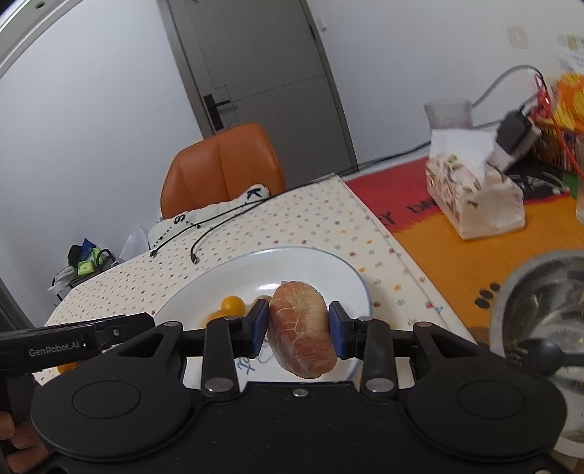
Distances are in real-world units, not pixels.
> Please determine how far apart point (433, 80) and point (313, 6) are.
1.10 metres
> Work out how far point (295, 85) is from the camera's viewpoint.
1.52 metres
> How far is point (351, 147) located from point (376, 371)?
1.83 metres
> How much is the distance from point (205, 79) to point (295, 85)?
0.56 metres
